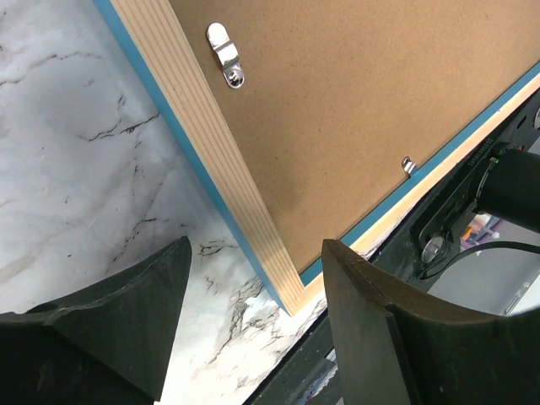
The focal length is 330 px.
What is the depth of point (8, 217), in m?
0.108
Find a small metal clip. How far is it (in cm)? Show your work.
Pixel: (220, 41)
Opposite edges: (213, 23), (240, 86)
Size in pixels = √((240 − 213)² + (86 − 23)²) = 69 px
Actual size ≈ 2.3 cm
Distance = focal length × actual size / size in pixels = 330 × 2.3 / 69 = 11.0 cm
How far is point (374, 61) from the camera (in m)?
0.162
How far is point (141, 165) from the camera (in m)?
0.126
